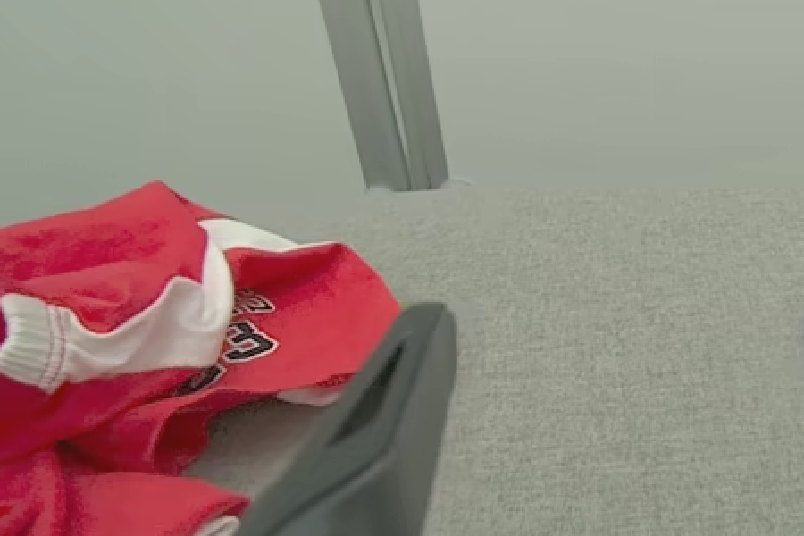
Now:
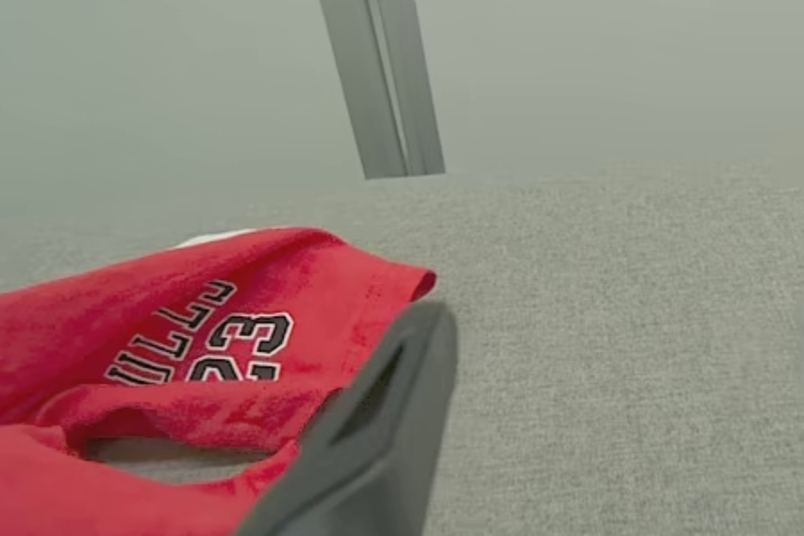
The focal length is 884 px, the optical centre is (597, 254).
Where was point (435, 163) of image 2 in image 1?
[437, 167]
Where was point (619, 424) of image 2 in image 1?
[633, 493]
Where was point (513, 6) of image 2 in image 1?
[521, 6]
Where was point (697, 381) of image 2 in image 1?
[720, 442]
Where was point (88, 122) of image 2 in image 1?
[79, 124]
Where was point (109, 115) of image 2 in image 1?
[101, 117]
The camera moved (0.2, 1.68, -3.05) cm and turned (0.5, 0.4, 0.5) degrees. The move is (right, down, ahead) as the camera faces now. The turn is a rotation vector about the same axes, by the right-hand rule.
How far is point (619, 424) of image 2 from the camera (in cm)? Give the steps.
Same point in image 1: (633, 493)
Lens distortion: small
With the camera's turn undone = (633, 493) rotated by (-0.5, -0.4, -0.5) degrees = (629, 501)
Parallax in y = 501 − 424 = 77 px
Pixels from centre = 501 − 254 = 247 px
Depth = (focal length × move down − pixels from centre × move ahead) ÷ parallax = (884 × 1.68 − 247 × (-3.05)) ÷ 77 = (1485.12 − (-753.35)) ÷ 77 = 2238.47 ÷ 77 = 29.1 cm
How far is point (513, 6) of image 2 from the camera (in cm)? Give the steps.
Same point in image 1: (521, 6)
Lens distortion: small
With the camera's turn undone = (521, 6) rotated by (-0.5, -0.4, -0.5) degrees = (513, 15)
Parallax in y = 15 − 6 = 9 px, too small to triangulate
Depth by eye ≈ 73.8 cm
